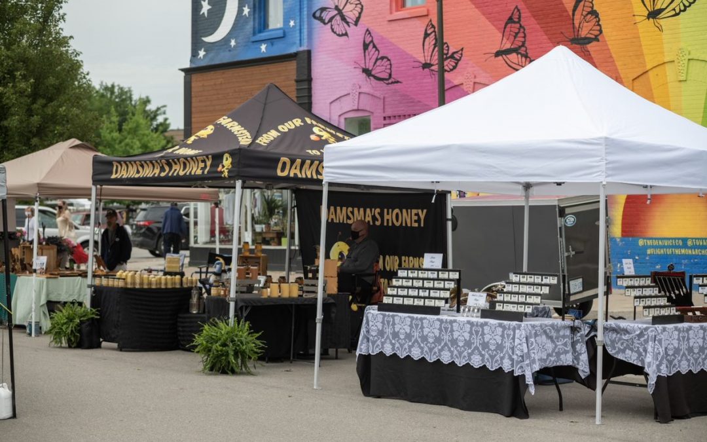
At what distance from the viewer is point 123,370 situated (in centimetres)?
1059

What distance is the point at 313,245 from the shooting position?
45.0ft

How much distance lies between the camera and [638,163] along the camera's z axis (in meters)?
7.89

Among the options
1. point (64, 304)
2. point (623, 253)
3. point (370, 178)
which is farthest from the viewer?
point (623, 253)

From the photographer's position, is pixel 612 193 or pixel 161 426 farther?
pixel 612 193

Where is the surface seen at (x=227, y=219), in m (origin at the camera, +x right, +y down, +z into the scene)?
(-3.77, -0.04, 26.91)

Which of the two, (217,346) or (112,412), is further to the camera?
(217,346)

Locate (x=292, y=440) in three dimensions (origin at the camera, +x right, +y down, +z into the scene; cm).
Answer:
(-48, 175, 719)

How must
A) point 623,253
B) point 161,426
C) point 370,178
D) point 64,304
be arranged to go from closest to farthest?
point 161,426, point 370,178, point 64,304, point 623,253

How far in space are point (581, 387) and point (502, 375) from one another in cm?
215

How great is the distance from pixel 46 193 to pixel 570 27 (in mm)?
11407

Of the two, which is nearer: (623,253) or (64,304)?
(64,304)

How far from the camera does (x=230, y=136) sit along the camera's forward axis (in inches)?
449

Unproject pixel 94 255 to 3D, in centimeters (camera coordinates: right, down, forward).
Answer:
(-430, 58, 1491)

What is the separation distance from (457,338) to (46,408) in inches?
153

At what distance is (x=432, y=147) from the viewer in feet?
28.2

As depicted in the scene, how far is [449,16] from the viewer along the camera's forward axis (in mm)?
20891

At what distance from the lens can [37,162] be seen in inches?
578

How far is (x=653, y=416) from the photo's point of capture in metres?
8.18

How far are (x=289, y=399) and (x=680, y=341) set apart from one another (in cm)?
373

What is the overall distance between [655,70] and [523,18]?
3.18 m

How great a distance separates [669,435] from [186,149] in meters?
6.85

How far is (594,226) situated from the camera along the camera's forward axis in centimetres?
1510
